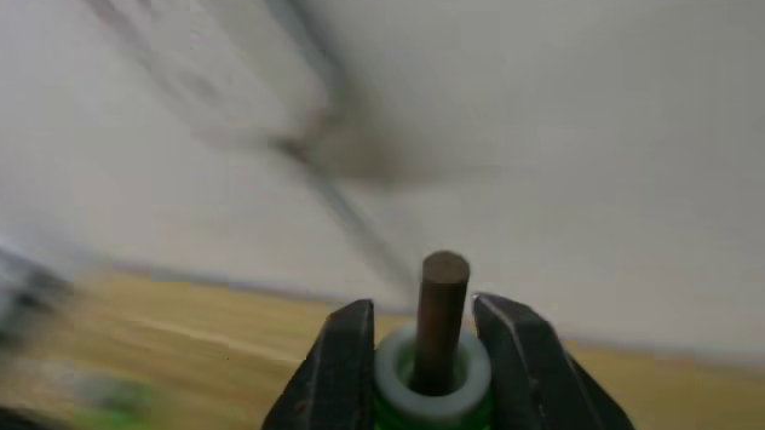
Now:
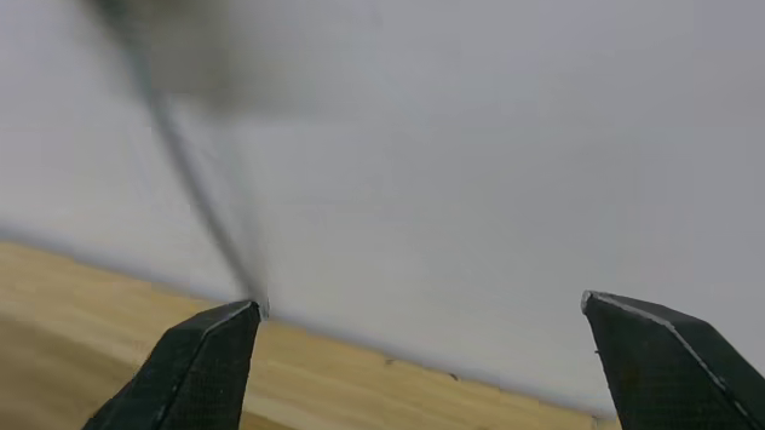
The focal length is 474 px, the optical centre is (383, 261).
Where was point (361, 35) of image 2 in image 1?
[484, 108]
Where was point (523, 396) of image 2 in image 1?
[688, 357]
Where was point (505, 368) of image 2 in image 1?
[665, 335]
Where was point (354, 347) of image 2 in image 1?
hidden
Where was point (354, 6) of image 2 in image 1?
[473, 88]
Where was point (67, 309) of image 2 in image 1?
[273, 337]
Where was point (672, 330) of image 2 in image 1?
on the gripper
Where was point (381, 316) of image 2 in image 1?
[538, 305]
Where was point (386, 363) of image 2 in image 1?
hidden
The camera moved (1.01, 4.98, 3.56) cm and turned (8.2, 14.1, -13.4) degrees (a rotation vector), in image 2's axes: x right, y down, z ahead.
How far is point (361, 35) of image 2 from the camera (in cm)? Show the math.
In image 1: (484, 108)
Lens distortion: small
Without the rotation = (484, 108) rotated by (-8.2, -14.1, 13.4) degrees = (388, 195)
Disparity in y = 195 − 35 = 160 px
Pixels from centre = 195 − 261 = -66 px
Depth = (focal length × move down − pixels from centre × move ahead) / disparity = (474 × 4.98 − (-66) × 3.56) / 160 = (2360.52 − (-234.96)) / 160 = 2595.48 / 160 = 16.2 cm
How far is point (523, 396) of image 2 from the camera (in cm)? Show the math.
In image 1: (688, 357)
Lens distortion: small
Without the rotation = (688, 357) rotated by (-8.2, -14.1, 13.4) degrees = (519, 467)
Disparity in y = 467 − 396 = 71 px
Pixels from centre = 467 − 261 = 206 px
Depth = (focal length × move down − pixels from centre × move ahead) / disparity = (474 × 4.98 − 206 × 3.56) / 71 = (2360.52 − 733.36) / 71 = 1627.16 / 71 = 22.9 cm
